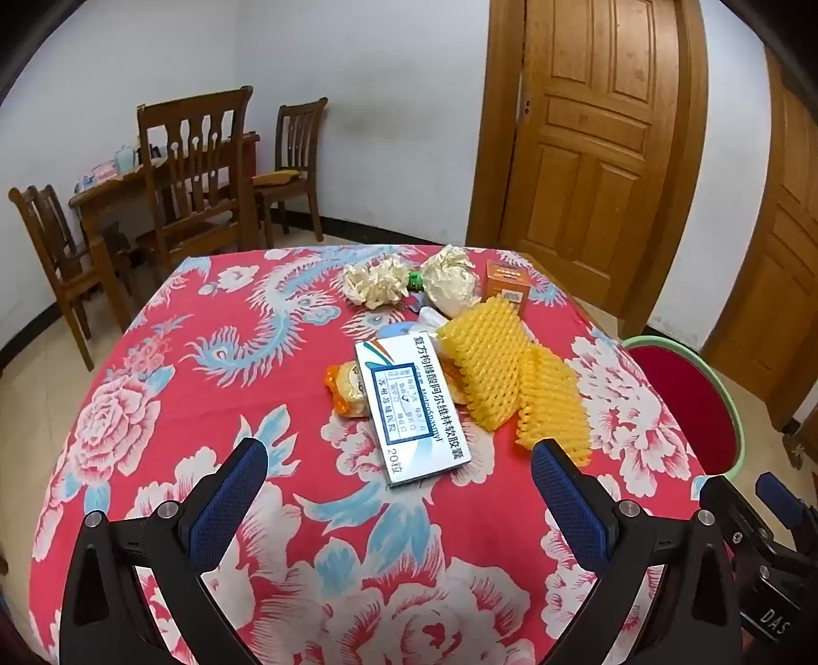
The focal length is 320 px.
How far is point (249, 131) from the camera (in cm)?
174.0
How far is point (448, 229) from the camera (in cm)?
152.7
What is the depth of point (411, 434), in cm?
17.5
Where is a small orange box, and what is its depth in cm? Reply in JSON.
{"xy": [506, 280], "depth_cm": 29.4}
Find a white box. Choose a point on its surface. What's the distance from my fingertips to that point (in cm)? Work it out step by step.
Where the fingertips would meet: at (401, 432), depth ≈ 13.1 cm
White box: at (422, 439), depth ≈ 17.4 cm
Forward = object depth - fingertip depth = 17.4 - 13.1 = 4.3 cm
Right of the fingertips ≈ 1.2 cm
Down from the fingertips ≈ 1.6 cm
Total distance = √(forward² + right² + down²) = √(4.3² + 1.2² + 1.6²) = 4.7 cm
